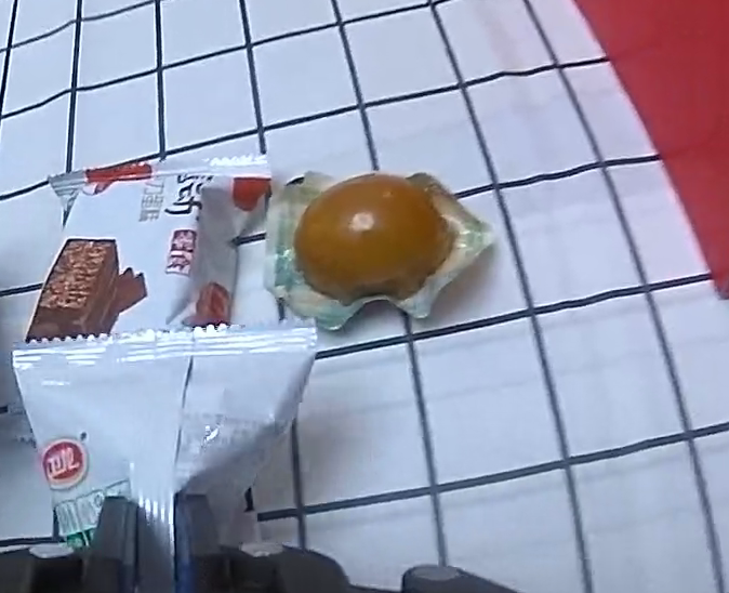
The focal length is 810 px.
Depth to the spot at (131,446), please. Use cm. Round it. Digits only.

14

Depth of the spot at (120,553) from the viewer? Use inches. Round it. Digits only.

4

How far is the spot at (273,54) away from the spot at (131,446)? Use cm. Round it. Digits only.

21

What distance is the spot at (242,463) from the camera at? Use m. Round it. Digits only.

0.15

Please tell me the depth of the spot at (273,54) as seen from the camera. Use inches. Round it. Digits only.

12

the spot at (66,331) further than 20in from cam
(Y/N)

N.

